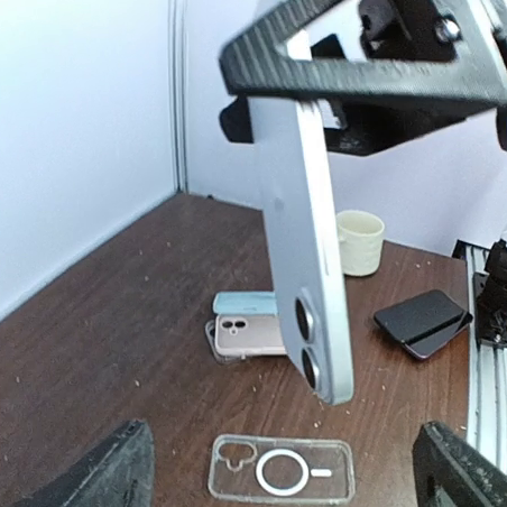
How much more forward travel do the fingers need to be level with the pink phone? Something like 35.1 centimeters.
Relative to where the hand is now, is the pink phone left or right? Left, I think.
